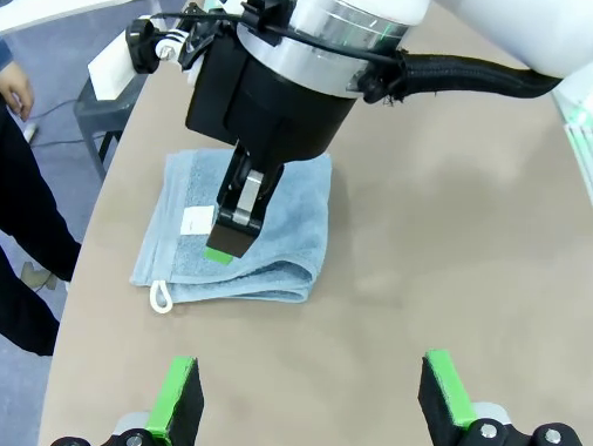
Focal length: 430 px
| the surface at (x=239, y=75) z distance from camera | 8.7 in |
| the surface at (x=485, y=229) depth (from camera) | 16.7 in |
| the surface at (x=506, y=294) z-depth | 15.2 in |
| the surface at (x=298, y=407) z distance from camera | 13.4 in |
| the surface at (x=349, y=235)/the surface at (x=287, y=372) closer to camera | The surface at (x=287, y=372) |
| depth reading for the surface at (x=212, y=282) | 15.8 in |
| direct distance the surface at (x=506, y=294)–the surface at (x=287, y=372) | 9.0 in |
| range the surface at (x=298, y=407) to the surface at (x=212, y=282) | 5.7 in |
